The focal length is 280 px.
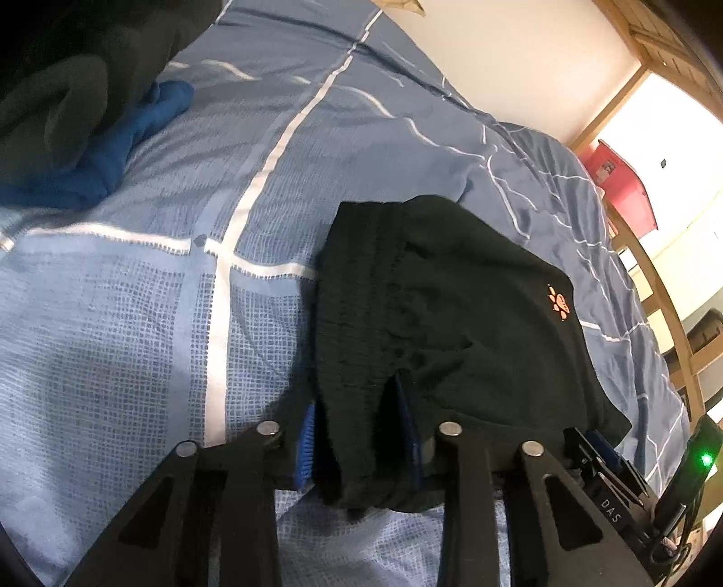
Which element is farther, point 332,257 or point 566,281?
point 566,281

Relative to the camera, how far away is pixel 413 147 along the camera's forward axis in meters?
0.296

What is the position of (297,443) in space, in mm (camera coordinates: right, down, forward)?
(-18, 40, 73)

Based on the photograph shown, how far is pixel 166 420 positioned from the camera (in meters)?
0.073

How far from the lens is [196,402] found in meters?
0.083

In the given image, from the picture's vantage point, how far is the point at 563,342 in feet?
0.652

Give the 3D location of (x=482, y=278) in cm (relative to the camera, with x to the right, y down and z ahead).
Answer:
(8.9, -2.1, 18.5)

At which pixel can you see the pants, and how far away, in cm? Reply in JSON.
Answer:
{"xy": [452, 316], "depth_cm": 15.3}

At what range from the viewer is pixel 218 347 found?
0.097m

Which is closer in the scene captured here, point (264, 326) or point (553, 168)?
point (264, 326)

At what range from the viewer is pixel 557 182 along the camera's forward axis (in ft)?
2.213

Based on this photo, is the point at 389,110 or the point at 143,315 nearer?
the point at 143,315

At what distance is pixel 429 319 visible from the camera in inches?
5.57

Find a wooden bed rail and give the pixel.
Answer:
(664, 307)

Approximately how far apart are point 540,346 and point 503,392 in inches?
2.74

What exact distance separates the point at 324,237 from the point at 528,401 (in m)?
0.165

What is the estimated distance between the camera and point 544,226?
40.7cm

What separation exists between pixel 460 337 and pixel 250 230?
0.414 feet

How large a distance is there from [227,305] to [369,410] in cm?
7.1
